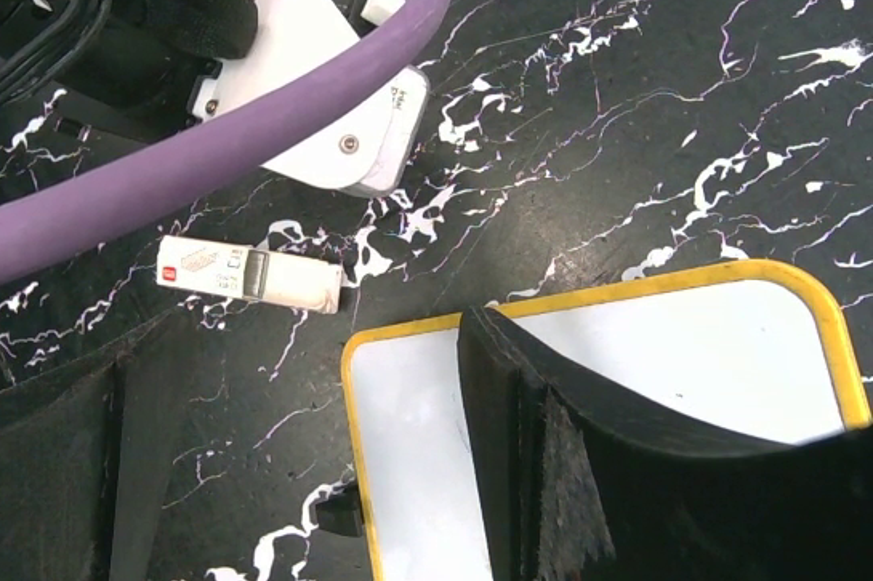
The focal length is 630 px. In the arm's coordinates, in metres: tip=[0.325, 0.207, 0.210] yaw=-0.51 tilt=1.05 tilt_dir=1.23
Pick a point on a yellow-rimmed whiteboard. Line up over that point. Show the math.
Yellow-rimmed whiteboard: at (739, 344)
Where the gripper would land: (327, 318)
Gap right in the picture ~ 0.107 m
Gap up in the picture ~ -0.007 m
Picture right, in the arm's axes = (cos(yaw), sin(yaw)) = (cos(-0.51), sin(-0.51)) = (0.873, -0.488)
Picture up, in the arm's axes = (-sin(yaw), cos(yaw)) = (0.488, 0.873)
Move = gap right * picture right + gap up * picture up = 0.107 * (0.873, -0.488) + (-0.007) * (0.488, 0.873) = (0.090, -0.058) m
New position = tip + move = (0.325, 0.207) + (0.090, -0.058) = (0.415, 0.149) m
Length of the move = sqrt(0.090**2 + (-0.058)**2) = 0.107 m
Lined up to begin with (within 0.02 m)? 0.107 >= 0.02, so no
